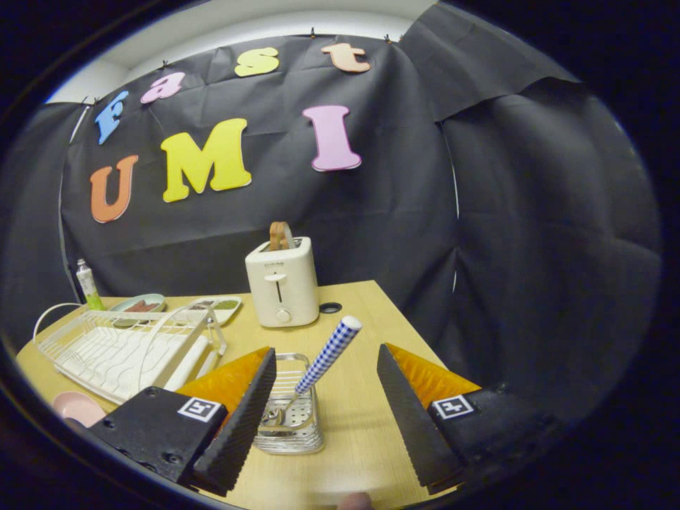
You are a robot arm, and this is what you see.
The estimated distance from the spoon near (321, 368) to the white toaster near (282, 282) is 269 millimeters.
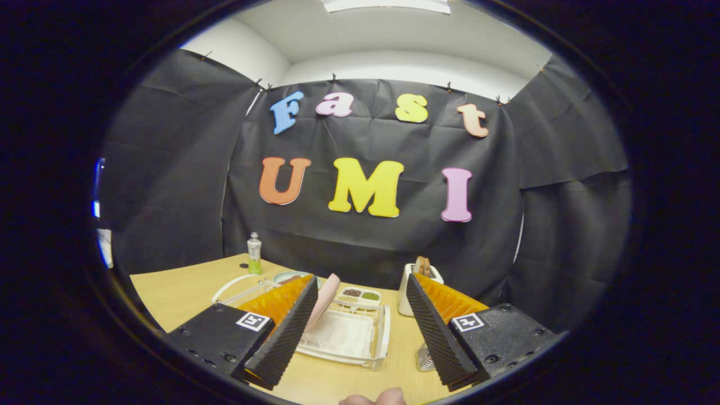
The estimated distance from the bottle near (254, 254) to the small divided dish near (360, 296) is 454 millimeters.
